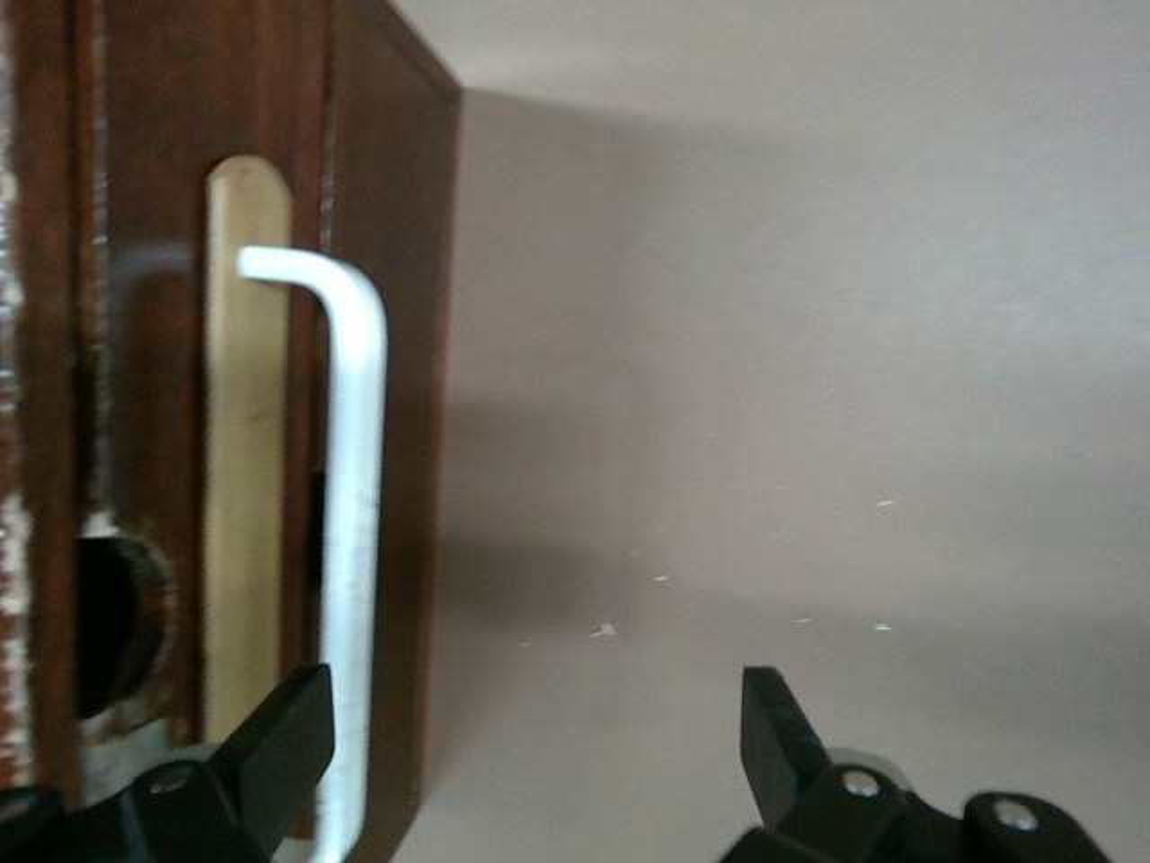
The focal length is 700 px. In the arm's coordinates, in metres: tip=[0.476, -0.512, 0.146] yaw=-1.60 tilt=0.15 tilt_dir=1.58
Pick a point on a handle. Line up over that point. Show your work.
Handle: at (354, 542)
Where the gripper would land: (606, 546)
Gap right in the picture ~ -0.049 m
Gap up in the picture ~ 0.036 m
Picture right, in the arm's axes = (cos(yaw), sin(yaw)) = (cos(-1.60), sin(-1.60)) = (-0.029, -1.000)
Picture up, in the arm's axes = (-sin(yaw), cos(yaw)) = (1.000, -0.029)
Move = gap right * picture right + gap up * picture up = -0.049 * (-0.029, -1.000) + 0.036 * (1.000, -0.029) = (0.037, 0.048) m
Target = tip + move = (0.476, -0.512) + (0.037, 0.048) = (0.513, -0.464) m
Distance to move = sqrt(0.037**2 + 0.048**2) = 0.061 m
Lined up before the move (within 0.02 m)? 0.061 >= 0.02, so no
